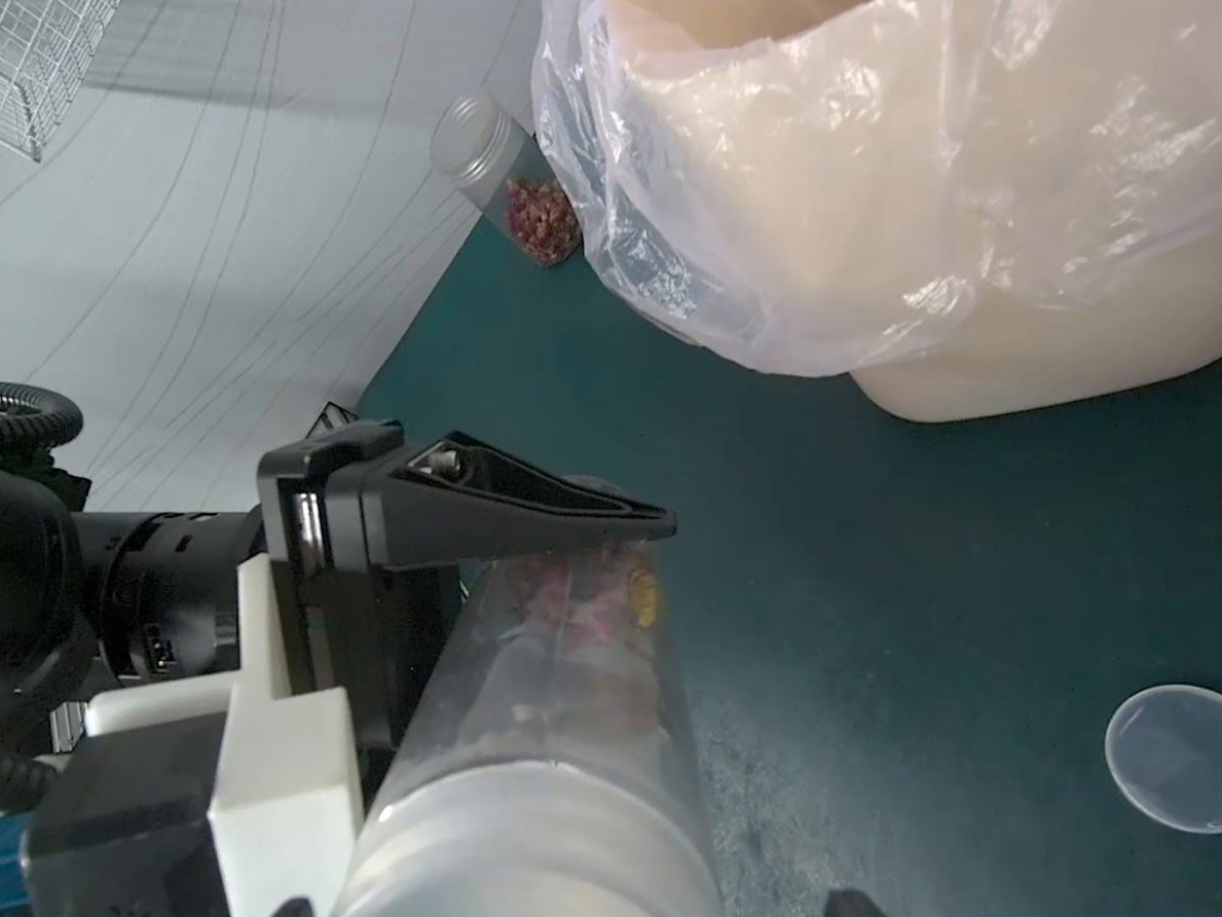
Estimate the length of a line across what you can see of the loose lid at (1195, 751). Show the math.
Actual size ≈ 5.7 cm
Edges: (1166, 825), (1219, 692)
Apparent size = sqrt((1219 - 1166)^2 + (825 - 692)^2) = 143 px
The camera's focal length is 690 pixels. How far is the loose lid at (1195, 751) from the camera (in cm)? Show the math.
Distance = focal length * actual size / apparent size = 690 * 5.7 / 143 = 27.5 cm
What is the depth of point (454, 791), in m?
0.09
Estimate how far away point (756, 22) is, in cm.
26.0
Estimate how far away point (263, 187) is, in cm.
57.7
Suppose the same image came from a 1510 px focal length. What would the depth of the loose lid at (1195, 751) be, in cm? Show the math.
Distance = focal length * actual size / apparent size = 1510 * 5.7 / 143 = 60.2 cm
